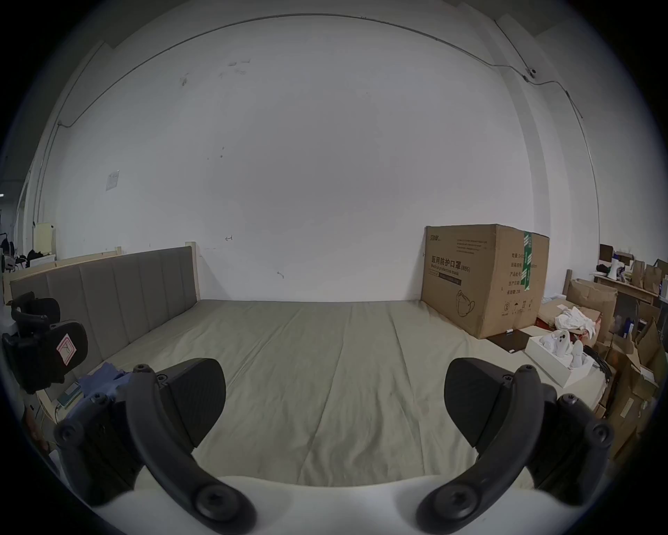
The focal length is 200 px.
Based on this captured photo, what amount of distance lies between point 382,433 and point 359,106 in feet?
5.289

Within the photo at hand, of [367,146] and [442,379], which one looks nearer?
[442,379]

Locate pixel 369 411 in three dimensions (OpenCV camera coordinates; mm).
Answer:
(86, 345, 389)

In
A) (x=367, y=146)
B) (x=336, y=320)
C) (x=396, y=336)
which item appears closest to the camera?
(x=396, y=336)

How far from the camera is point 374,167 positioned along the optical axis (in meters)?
1.118

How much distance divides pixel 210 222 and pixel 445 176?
1615 millimetres

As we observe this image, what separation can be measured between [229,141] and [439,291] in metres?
1.638

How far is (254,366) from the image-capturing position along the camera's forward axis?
0.542 meters

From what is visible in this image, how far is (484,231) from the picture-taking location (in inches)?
27.17

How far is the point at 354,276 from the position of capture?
122.4 cm

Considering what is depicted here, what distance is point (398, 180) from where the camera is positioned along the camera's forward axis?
3.739ft

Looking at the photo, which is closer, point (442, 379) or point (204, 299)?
point (442, 379)

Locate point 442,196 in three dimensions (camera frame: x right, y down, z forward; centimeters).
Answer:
(74.4, -48.9, 117.1)

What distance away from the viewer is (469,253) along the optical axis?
0.800 m

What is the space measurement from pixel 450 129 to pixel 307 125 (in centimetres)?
106.0

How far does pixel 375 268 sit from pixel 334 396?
0.890m

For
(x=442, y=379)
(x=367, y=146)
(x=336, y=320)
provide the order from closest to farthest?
(x=442, y=379)
(x=336, y=320)
(x=367, y=146)

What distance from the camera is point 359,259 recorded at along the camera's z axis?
1.210m

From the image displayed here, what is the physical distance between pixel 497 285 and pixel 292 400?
34.63 inches

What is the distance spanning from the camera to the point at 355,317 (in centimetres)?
97.5

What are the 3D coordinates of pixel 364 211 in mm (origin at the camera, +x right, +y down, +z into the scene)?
(184, -341, 1164)

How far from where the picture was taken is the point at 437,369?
1.742 ft
